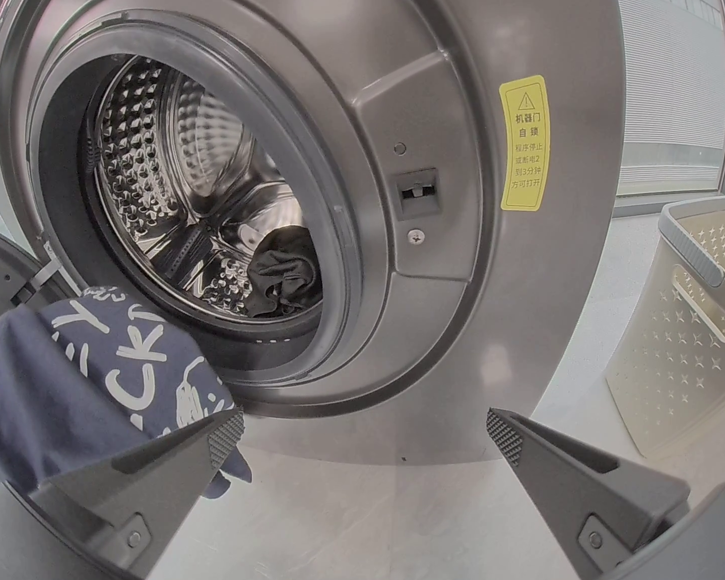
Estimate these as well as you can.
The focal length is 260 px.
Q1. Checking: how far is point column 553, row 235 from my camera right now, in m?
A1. 0.107 meters

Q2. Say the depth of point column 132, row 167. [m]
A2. 0.326 meters

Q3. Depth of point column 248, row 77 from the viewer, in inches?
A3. 3.2 inches

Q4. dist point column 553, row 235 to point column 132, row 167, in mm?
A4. 563 millimeters

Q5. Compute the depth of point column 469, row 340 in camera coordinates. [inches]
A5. 6.4 inches

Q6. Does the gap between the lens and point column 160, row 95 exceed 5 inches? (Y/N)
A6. Y

